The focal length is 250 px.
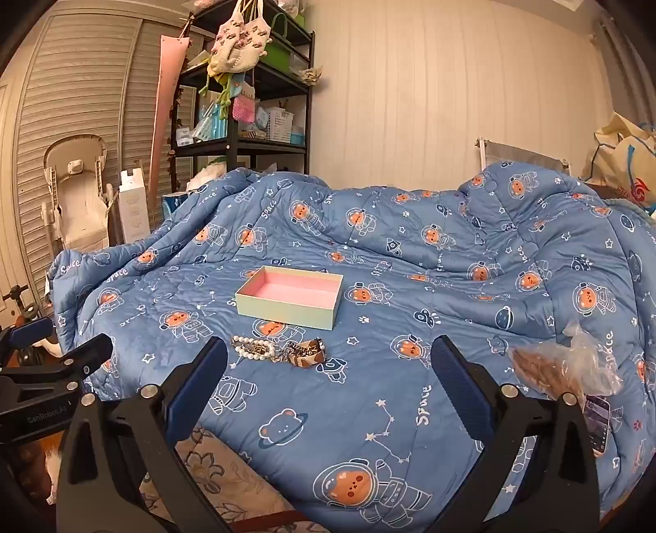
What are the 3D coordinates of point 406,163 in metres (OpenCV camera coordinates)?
(0.495, -0.629, 1.433)

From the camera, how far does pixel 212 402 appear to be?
0.274m

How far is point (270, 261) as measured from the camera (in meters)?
0.748

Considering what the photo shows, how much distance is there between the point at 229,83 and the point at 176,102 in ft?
1.558

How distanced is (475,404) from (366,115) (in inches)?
66.71

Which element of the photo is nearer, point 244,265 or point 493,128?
point 244,265

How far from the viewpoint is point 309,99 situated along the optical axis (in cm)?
146.3

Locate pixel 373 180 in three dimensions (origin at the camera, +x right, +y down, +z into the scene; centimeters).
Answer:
(29.8, -54.7, 155.4)

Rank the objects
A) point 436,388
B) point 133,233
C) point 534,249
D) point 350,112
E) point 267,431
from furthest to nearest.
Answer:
point 350,112, point 133,233, point 534,249, point 436,388, point 267,431

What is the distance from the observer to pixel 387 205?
0.835 m

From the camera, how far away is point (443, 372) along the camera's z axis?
3.65 inches

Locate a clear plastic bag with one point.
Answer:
(568, 365)

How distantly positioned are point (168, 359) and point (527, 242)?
2.791 ft

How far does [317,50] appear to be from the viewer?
132.3 cm

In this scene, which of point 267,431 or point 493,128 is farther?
point 493,128

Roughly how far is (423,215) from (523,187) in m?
0.373

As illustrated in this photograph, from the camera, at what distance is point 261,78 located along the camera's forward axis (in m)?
1.137

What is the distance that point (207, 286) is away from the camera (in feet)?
1.874

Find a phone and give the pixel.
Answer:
(597, 422)
